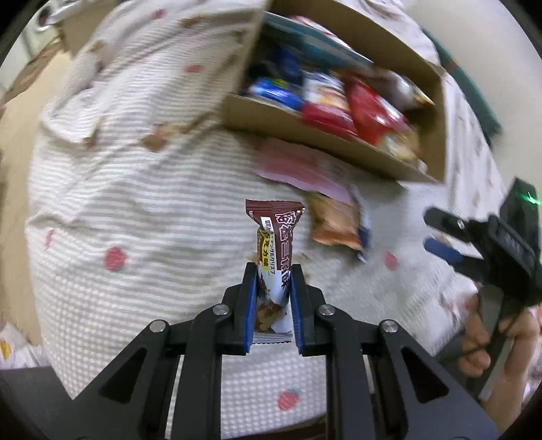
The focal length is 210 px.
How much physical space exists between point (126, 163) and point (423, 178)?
343mm

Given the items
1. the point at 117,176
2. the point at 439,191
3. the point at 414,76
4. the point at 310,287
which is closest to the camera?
the point at 310,287

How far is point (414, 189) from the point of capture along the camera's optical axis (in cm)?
29.1

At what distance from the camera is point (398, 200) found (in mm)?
271

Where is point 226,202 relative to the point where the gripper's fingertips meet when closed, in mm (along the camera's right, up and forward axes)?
(-42, 49, 59)

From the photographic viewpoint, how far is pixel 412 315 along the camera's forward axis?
0.22 meters

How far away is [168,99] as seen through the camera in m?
0.20

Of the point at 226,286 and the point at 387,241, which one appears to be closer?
the point at 226,286

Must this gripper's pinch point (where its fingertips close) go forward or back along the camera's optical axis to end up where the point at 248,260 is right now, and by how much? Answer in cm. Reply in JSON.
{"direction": "forward", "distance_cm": 5.3}

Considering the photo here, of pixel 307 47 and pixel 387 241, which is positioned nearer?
pixel 307 47

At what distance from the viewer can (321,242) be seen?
20.4 cm

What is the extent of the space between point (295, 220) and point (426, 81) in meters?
0.34

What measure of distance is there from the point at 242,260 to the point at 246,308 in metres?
0.11

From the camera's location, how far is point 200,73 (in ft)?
0.71

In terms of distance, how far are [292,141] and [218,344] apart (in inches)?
8.28

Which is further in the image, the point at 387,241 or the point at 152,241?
the point at 387,241

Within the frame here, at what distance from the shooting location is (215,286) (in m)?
0.17

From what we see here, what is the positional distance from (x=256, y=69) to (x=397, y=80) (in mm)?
182

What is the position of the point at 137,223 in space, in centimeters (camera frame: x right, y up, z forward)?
(-12.0, -0.5, 15.8)

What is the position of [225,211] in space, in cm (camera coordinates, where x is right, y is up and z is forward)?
(-4.2, 0.6, 18.7)

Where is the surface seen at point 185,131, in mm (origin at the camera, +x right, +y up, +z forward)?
(-91, 91, 195)

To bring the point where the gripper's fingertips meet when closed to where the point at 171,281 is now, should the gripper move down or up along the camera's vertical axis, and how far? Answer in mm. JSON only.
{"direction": "down", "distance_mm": 21}

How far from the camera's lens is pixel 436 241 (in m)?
0.21

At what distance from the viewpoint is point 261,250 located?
100 millimetres

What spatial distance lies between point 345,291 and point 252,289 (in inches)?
6.31

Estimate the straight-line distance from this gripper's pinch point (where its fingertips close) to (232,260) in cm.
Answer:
6.0

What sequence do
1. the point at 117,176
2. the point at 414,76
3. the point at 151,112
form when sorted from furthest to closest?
the point at 414,76 > the point at 151,112 > the point at 117,176
